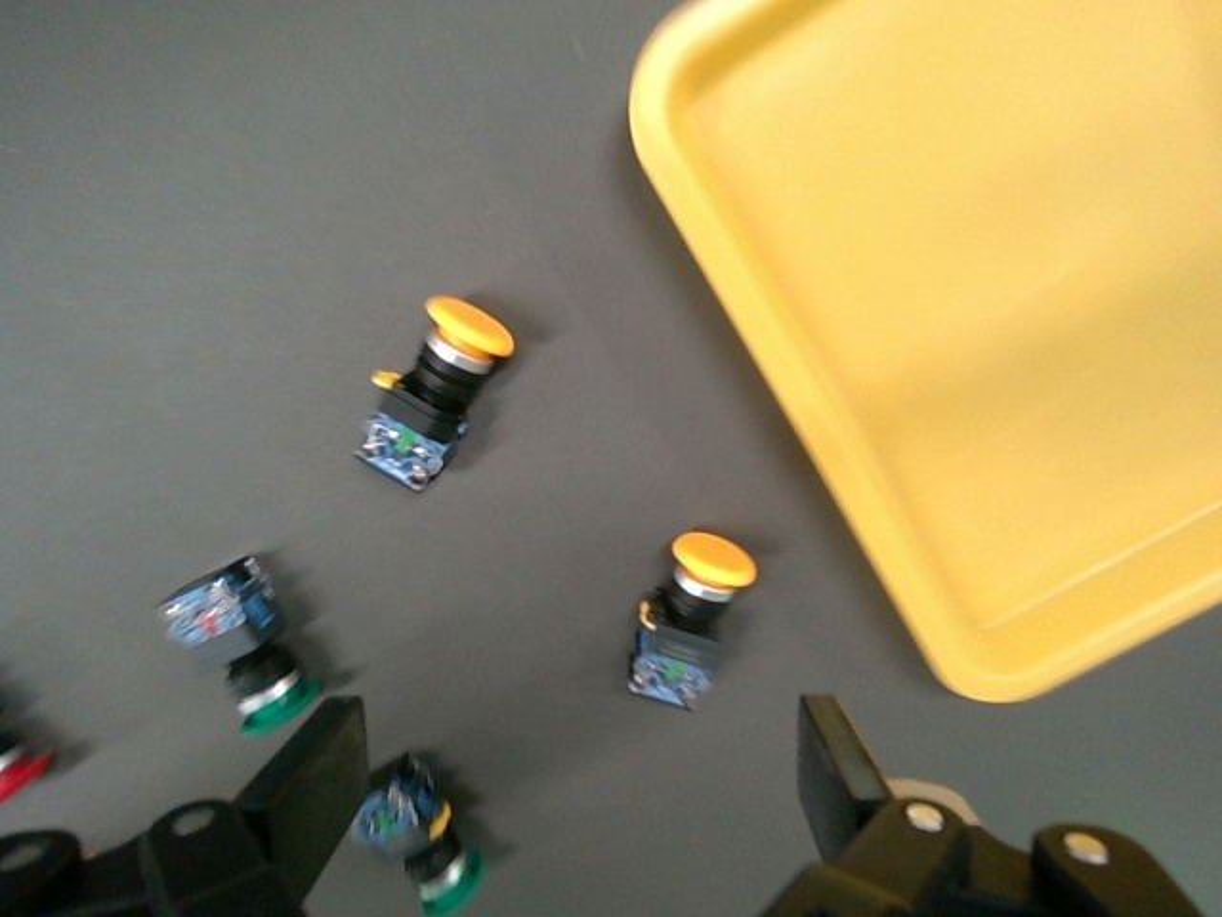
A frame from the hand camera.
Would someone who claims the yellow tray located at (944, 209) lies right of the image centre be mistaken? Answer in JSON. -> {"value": "no"}
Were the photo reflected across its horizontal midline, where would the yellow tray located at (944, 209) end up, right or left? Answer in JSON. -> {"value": "right"}
